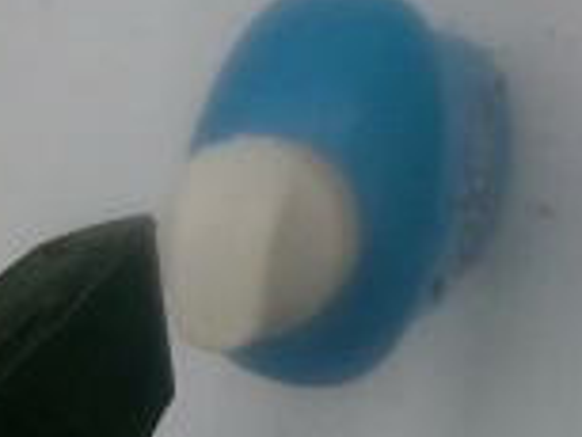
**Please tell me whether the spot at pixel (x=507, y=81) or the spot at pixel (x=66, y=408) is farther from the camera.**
the spot at pixel (x=507, y=81)

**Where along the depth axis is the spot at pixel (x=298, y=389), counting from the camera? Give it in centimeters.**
around 34.3 cm

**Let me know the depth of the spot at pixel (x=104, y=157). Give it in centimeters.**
around 36.0 cm

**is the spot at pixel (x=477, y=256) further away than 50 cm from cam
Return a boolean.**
false

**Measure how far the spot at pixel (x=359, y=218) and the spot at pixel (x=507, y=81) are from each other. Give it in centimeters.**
around 18.1 cm

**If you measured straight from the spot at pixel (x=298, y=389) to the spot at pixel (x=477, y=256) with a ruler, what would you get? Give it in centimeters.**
around 9.2 cm

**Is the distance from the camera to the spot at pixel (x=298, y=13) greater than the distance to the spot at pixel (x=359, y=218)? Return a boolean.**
true

